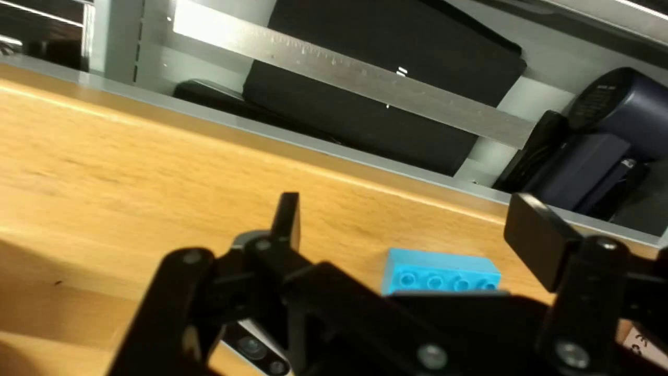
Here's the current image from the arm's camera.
What's the range from the camera to pixel column 226, row 159, in millimetres?

222

Pixel column 290, row 338 closer than pixel column 159, row 342? (yes/no)

No

Which is the more distant of pixel column 151, row 353 and pixel column 522, row 252?

pixel column 522, row 252

What depth does the camera see pixel column 310, row 291 at, in millimetres?

87

Could you estimate how far pixel column 613, row 303 is from the camera, in millimetres?

84

